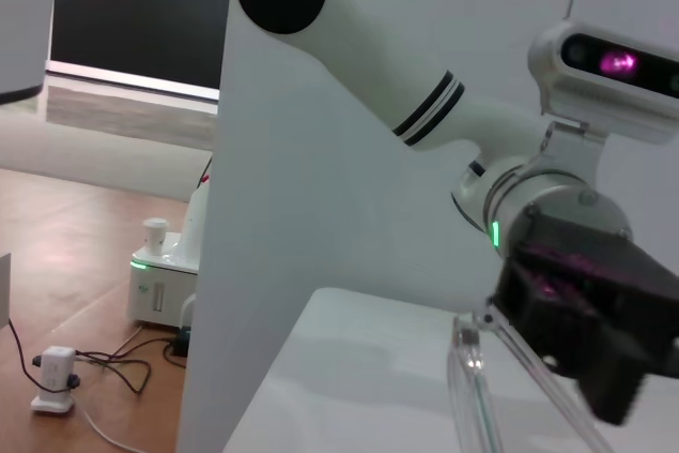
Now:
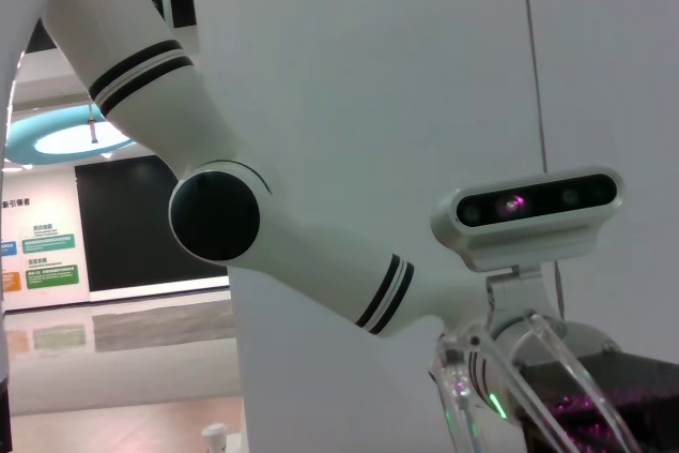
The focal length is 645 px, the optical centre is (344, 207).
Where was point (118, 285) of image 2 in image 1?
[80, 62]
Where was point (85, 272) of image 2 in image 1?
[49, 38]
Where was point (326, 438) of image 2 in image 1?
[276, 250]
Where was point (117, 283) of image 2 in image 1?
[80, 59]
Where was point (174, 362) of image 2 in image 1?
[124, 153]
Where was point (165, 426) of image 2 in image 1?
[104, 209]
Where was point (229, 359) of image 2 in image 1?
[180, 165]
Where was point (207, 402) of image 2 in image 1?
[150, 199]
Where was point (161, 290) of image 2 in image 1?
[124, 80]
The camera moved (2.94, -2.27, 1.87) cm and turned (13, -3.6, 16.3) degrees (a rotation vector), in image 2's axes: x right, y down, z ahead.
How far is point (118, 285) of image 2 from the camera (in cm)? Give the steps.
In image 1: (80, 62)
Lens distortion: small
With the camera's turn undone = (80, 62) rotated by (-13, 3.6, -16.3) degrees = (120, 281)
Disparity in y = 281 − 285 = -4 px, too small to triangulate
Depth by eye ≈ 563.8 cm
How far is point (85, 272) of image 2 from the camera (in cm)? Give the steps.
In image 1: (49, 38)
Lens distortion: small
With the camera's turn undone = (49, 38) rotated by (-13, 3.6, -16.3) degrees = (88, 268)
Disparity in y = 268 − 272 = -4 px, too small to triangulate
Depth by eye ≈ 571.6 cm
